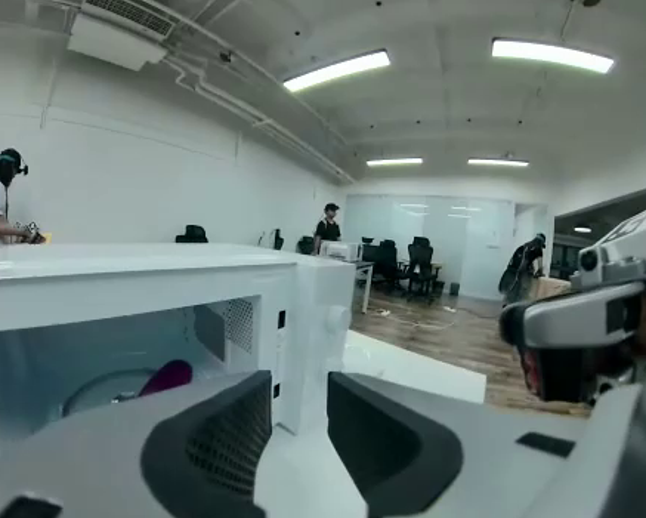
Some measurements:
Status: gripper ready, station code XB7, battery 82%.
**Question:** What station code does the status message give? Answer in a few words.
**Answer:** XB7

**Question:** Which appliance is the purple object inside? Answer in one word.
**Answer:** Microwave

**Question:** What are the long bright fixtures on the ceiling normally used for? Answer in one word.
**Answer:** Lighting

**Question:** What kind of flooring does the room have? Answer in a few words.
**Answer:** Wood-look flooring

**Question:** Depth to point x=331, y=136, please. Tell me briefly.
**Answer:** The estimated depth of point x=331, y=136 from the camera is 15 feet.

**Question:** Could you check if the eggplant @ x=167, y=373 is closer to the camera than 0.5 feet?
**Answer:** no

